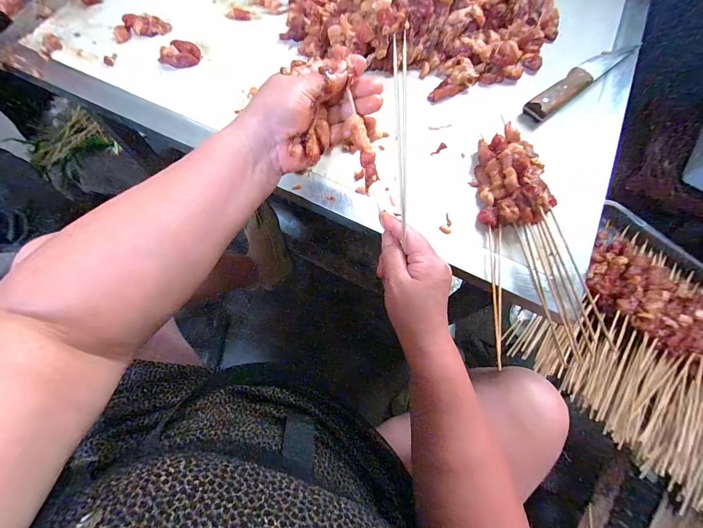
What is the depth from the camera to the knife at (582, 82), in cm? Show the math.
Edges: (534, 121), (637, 44)
Real size across the line of sight ≈ 18.4 cm
Apparent size = sqrt((637 - 534)^2 + (121 - 44)^2) = 129 px
Focal length ≈ 300 px
Distance = focal length * real size / apparent size = 300 * 18.4 / 129 = 42.8 cm
